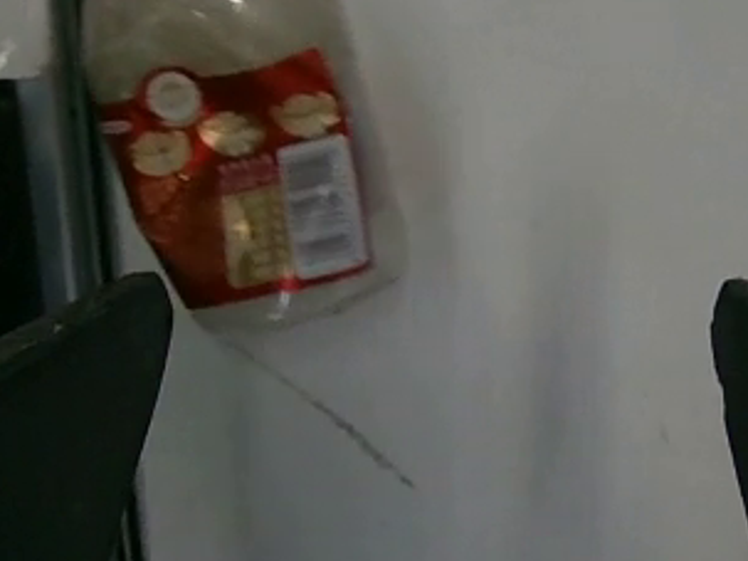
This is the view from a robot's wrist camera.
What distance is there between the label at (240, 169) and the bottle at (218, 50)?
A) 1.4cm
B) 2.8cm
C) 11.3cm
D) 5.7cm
B
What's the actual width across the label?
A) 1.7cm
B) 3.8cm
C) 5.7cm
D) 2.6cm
C
